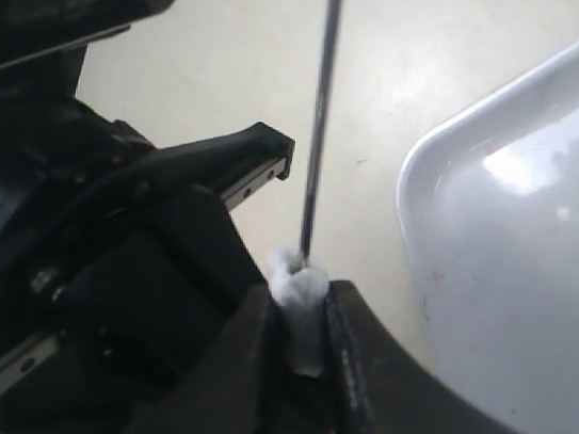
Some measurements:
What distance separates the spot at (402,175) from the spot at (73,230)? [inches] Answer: 5.9 inches
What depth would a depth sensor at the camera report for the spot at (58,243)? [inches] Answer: 4.7 inches
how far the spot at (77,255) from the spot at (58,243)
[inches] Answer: 0.2 inches
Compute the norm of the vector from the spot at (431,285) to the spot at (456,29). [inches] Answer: 4.5 inches
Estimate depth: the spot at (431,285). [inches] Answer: 8.7 inches
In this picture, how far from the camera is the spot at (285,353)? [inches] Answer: 4.4 inches
